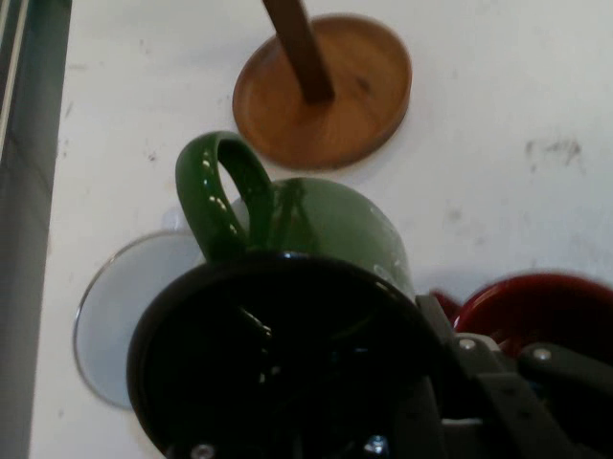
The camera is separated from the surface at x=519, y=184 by 39.6 centimeters.
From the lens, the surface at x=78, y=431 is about 41.8 centimeters away.
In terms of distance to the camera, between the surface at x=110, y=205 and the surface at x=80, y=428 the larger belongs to the surface at x=110, y=205.
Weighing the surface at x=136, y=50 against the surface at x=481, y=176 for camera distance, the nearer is the surface at x=481, y=176.
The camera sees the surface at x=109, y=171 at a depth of 52.4 centimeters.
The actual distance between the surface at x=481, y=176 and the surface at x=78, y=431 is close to 33.9 centimeters.
